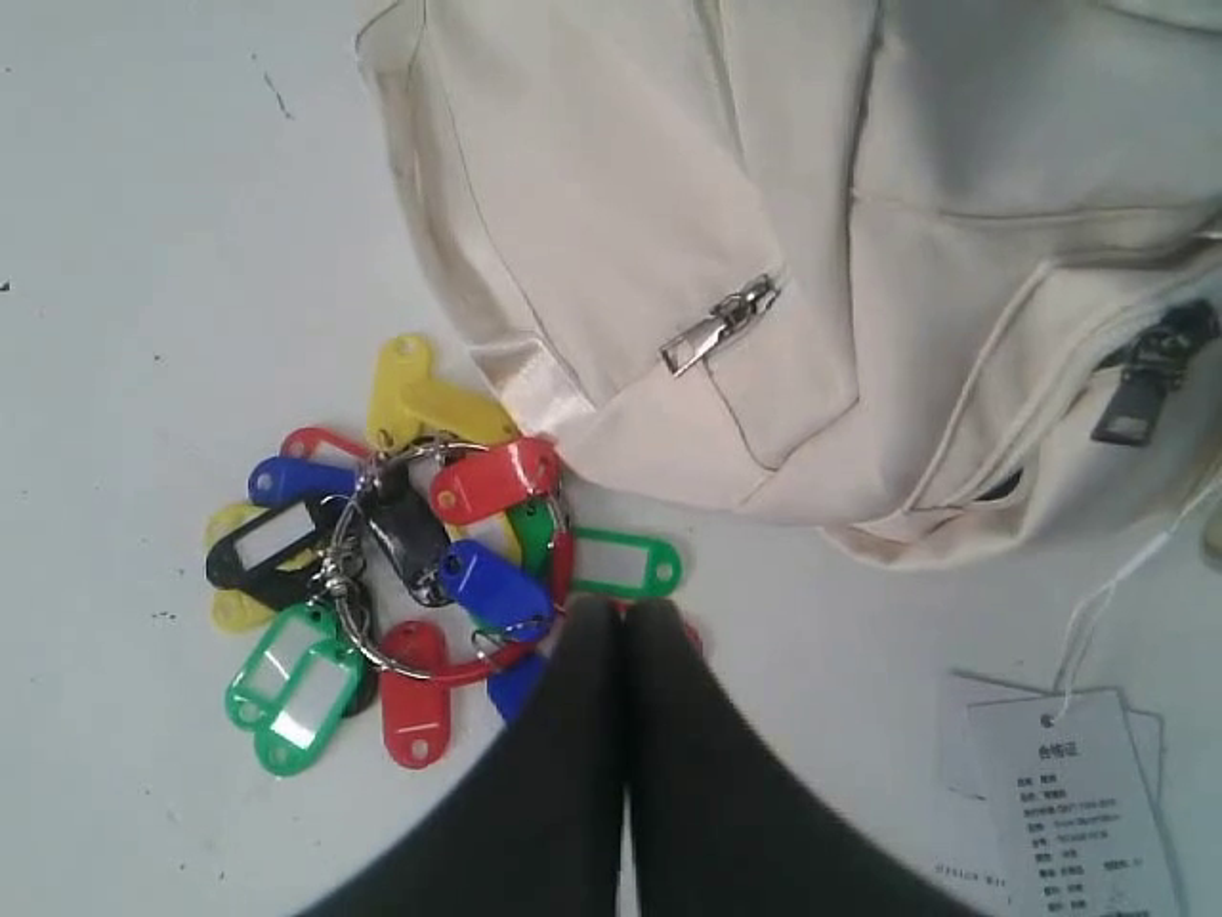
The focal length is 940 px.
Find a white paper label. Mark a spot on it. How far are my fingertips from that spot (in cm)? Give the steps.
Where the fingertips would meet: at (622, 666), depth: about 12.0 cm
White paper label: at (1083, 854), depth: about 28.8 cm
Ahead = object depth - fingertip depth = 28.8 - 12.0 = 16.8 cm
Right of the fingertips: about 14.2 cm
Down from the fingertips: about 10.1 cm
Straight-line distance = sqrt(ahead^2 + right^2 + down^2) = sqrt(16.8^2 + 14.2^2 + 10.1^2) = 24.2 cm
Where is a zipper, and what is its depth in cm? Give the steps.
Location: (739, 310)
Edge pixels: (667, 365), (775, 283)
Apparent span = sqrt((775 - 667)^2 + (365 - 283)^2) = 136 px
Actual span: about 4.3 cm
Depth = focal length * actual span / apparent span = 940 * 4.3 / 136 = 29.7 cm
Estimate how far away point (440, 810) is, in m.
0.07
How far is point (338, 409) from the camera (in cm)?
36.4
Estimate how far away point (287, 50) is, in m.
0.43
